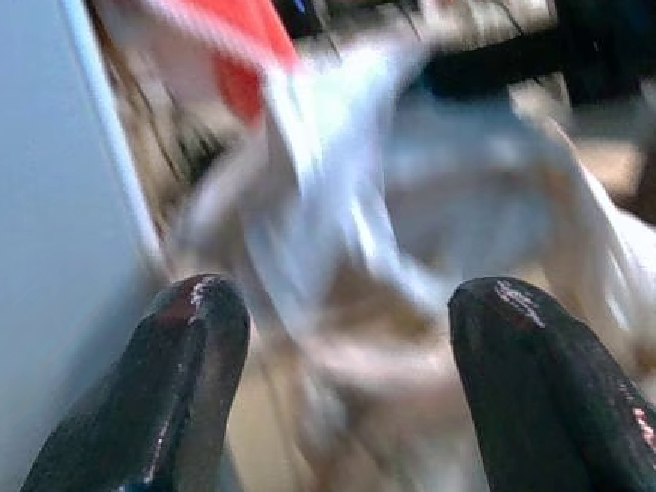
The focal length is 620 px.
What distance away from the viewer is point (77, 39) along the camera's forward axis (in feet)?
1.012

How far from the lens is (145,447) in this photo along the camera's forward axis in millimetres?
60

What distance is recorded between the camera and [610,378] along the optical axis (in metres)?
0.069

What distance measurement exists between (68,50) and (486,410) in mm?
292

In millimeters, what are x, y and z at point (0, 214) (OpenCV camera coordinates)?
(-167, -16, 304)

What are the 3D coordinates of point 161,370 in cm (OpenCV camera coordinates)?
(-1.9, 1.4, 7.0)

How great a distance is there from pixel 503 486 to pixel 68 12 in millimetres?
316

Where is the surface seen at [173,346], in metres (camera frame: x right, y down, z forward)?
(-0.019, 0.012, 0.074)

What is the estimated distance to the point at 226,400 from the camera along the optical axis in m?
0.084

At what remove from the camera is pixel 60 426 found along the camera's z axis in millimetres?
65

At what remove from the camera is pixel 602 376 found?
6.9 cm

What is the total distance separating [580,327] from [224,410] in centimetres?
4.8

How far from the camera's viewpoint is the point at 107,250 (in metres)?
0.327

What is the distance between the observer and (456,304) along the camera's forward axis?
104 millimetres

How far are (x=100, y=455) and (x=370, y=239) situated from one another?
0.208 meters

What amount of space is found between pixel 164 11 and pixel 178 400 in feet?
1.040

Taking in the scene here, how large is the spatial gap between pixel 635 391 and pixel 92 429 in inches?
2.31

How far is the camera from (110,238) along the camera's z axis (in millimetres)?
326
